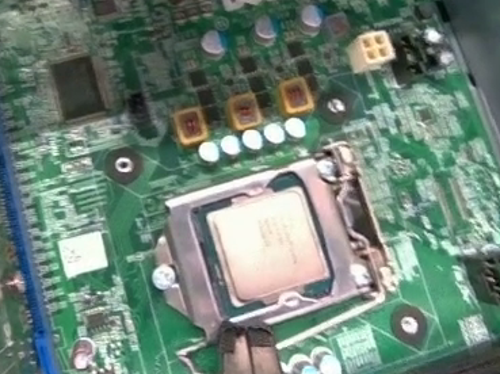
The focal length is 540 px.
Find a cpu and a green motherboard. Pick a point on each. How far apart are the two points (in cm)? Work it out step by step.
Cpu: pixel (267, 245), depth ≈ 16.9 cm
Green motherboard: pixel (96, 217), depth ≈ 17.3 cm
Difference in the image plane ≈ 5.5 cm
Depth difference = 17.3 - 16.9 = 0.4 cm
Distance = sqrt(difference in the image plane^2 + depth difference^2) = sqrt(5.5^2 + 0.4^2) = 5.5 cm
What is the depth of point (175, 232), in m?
0.170
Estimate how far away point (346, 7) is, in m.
0.194
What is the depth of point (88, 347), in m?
0.164
